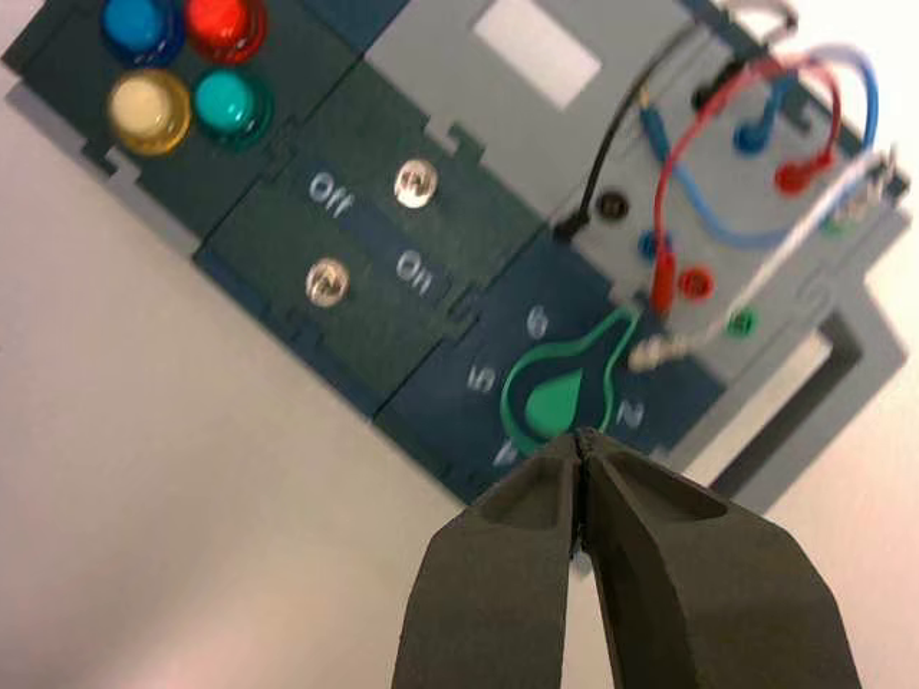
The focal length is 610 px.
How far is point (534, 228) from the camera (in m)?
0.244
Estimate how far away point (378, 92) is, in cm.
24.2
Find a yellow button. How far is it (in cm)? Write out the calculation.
Location: (150, 99)
Endpoints: (149, 69), (149, 154)
Apparent size = 154 - 69 = 85 px
True size ≈ 3.3 cm
Distance = focal length × true size / apparent size = 610 × 3.3 / 85 = 23.7 cm
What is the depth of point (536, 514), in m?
0.091
